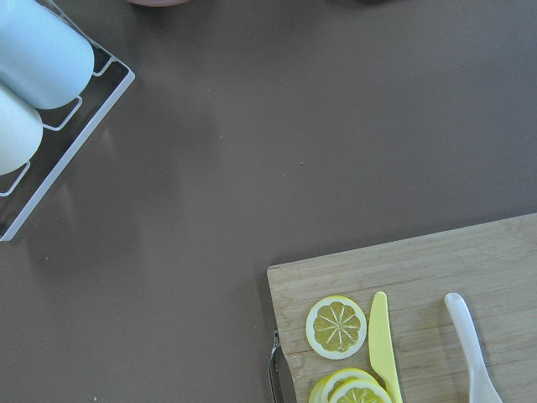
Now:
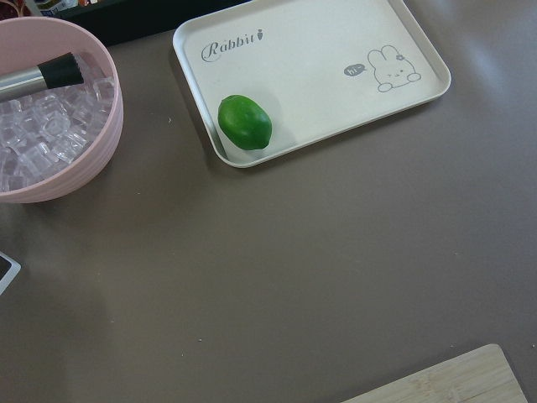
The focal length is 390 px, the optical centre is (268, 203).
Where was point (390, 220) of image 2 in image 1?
[510, 70]
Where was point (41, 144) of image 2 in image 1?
out of view
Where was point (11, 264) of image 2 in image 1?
[128, 71]
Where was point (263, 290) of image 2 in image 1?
[367, 126]
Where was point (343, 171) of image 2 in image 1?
[468, 13]
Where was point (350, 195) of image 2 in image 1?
[472, 39]
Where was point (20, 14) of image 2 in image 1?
out of view
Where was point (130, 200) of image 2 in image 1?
[241, 21]
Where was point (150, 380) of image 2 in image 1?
[254, 192]
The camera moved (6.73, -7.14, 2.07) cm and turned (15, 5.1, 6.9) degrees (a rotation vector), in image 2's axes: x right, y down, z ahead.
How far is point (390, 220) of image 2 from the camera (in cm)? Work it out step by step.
In image 1: (510, 70)
Lens distortion: small
Corrected for the turn = (510, 70) rotated by (-15, -5.1, -6.9) degrees = (442, 157)
Parallax in y = 157 - 220 = -63 px
Pixels from centre = 157 - 203 = -46 px
Depth = (focal length · move down - pixels from centre · move ahead) / parallax = (390 · (-7.14) - (-46) · 2.07) / (-63) = (-2784.6 - (-95.22)) / (-63) = -2689.38 / (-63) = 42.7 cm
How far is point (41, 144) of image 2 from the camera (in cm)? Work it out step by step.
In image 1: out of view, so can't triangulate
Depth by eye ≈ 37.9 cm
